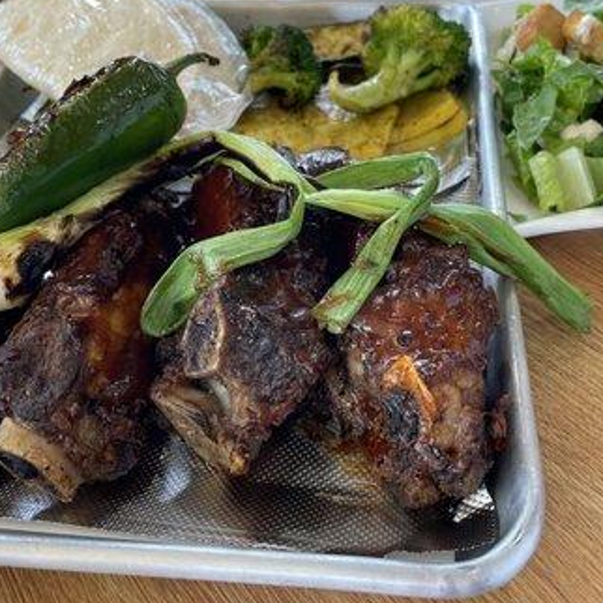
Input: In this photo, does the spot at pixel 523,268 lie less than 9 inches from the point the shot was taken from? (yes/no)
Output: No
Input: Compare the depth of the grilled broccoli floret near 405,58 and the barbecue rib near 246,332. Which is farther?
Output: grilled broccoli floret
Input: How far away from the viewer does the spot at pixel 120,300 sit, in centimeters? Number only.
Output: 47.0
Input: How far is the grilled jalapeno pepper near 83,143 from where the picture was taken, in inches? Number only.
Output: 19.1
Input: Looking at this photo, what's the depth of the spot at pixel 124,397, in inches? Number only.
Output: 18.1
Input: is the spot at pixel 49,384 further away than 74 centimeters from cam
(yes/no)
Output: No
